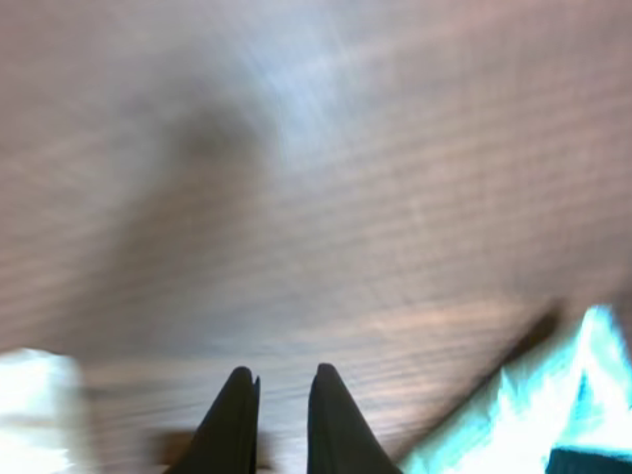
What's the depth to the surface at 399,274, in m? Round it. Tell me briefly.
The surface at 399,274 sits 0.18 metres from the camera.
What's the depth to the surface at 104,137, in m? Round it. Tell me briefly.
The surface at 104,137 sits 0.15 metres from the camera.
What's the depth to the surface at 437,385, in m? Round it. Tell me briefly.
The surface at 437,385 sits 0.19 metres from the camera.
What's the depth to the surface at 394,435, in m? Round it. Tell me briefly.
The surface at 394,435 sits 0.20 metres from the camera.
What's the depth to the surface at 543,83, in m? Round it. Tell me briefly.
The surface at 543,83 sits 0.18 metres from the camera.
